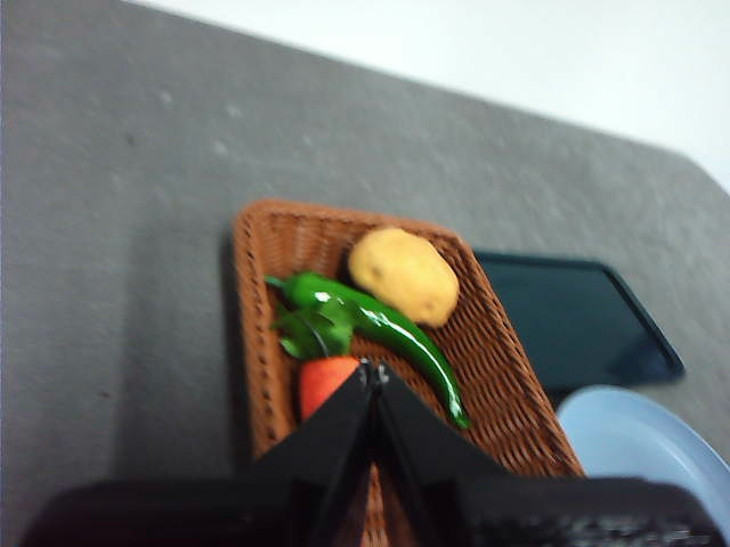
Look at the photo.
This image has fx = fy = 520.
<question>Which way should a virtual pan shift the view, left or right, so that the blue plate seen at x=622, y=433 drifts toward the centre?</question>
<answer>Right.</answer>
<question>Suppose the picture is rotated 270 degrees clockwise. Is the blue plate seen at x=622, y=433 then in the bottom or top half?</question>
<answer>Top.</answer>
